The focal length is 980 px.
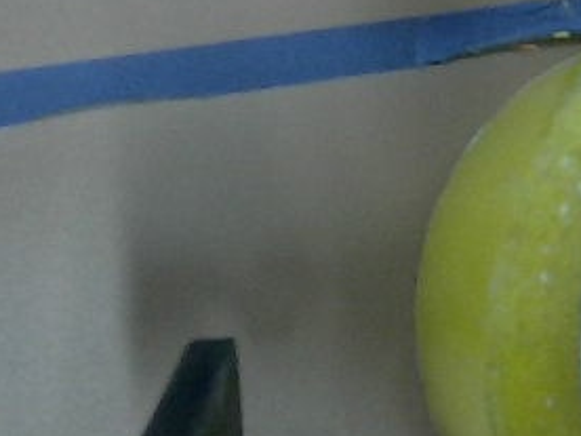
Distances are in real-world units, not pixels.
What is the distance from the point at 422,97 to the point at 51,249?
0.248ft

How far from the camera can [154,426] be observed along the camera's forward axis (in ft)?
0.422

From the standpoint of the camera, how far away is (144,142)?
18.7 cm

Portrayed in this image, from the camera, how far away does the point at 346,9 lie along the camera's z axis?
0.191 meters

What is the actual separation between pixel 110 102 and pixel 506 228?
0.083 meters

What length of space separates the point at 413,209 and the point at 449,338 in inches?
1.42

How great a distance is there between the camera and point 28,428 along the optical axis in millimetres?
183

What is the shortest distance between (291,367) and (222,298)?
1.8cm

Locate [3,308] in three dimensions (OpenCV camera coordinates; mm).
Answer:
(-51, 16, 184)

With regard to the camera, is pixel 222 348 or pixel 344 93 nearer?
pixel 222 348

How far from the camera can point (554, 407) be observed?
0.136 meters

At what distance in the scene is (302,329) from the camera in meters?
0.187

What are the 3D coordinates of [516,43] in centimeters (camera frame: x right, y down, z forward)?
(4.6, -3.5, 19.2)

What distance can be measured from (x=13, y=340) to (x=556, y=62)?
11.6cm

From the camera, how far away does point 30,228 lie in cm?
18.5

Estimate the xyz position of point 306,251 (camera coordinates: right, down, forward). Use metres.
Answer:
(0.003, 0.006, 0.188)

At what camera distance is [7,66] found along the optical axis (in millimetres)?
187

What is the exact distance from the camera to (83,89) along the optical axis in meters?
0.186
